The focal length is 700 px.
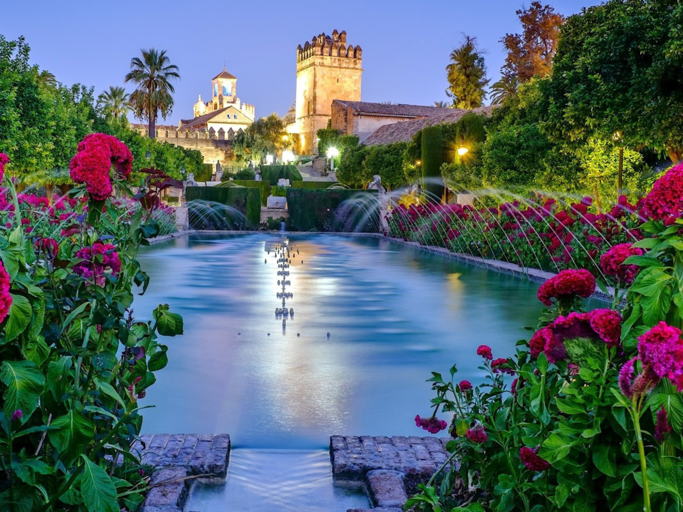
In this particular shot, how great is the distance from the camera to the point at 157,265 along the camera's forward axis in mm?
15059

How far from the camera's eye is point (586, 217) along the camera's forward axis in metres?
12.3

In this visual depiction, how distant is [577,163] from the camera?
20.6 meters

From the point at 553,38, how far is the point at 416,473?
1664 inches

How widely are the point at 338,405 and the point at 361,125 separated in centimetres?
6042

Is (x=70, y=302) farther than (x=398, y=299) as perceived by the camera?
No

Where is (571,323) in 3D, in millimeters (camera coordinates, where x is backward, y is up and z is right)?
(-2143, -204, 687)

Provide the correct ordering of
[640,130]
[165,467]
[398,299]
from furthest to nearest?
[640,130] > [398,299] > [165,467]

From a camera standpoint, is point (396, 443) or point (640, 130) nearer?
point (396, 443)

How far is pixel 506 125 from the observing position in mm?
24152

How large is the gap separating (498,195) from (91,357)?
18046 millimetres

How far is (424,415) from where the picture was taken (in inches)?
194

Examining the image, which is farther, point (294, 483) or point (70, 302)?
point (294, 483)

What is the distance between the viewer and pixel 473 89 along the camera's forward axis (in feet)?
172

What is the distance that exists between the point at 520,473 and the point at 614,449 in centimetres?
61

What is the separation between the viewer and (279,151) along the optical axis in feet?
241

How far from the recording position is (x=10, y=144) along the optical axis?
16508 mm

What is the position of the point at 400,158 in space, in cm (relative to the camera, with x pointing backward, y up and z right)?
(-3632, 500, 298)

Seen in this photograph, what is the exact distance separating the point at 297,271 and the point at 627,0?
9421 mm

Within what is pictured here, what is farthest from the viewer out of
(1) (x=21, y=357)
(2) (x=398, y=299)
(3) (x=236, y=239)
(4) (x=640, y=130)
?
(3) (x=236, y=239)

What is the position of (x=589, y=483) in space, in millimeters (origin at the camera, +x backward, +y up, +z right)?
(-1923, -617, 669)

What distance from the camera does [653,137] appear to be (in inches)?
558

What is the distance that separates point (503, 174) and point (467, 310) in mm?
12694
